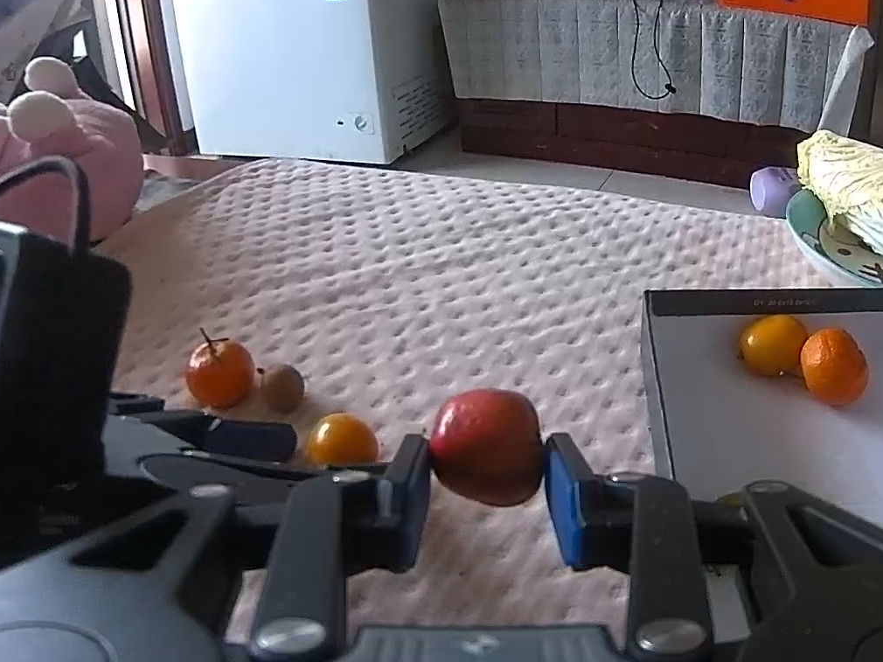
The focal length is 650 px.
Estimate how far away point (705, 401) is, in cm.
31.3
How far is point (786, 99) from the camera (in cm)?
151.5
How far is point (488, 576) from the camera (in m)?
0.240
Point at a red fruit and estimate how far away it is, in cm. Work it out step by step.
Position in the image: (484, 441)
Edge pixels: (486, 389), (486, 504)
Apparent size = 504 - 389 = 115 px
Actual size ≈ 2.4 cm
Depth = focal length × actual size / apparent size = 650 × 2.4 / 115 = 13.6 cm
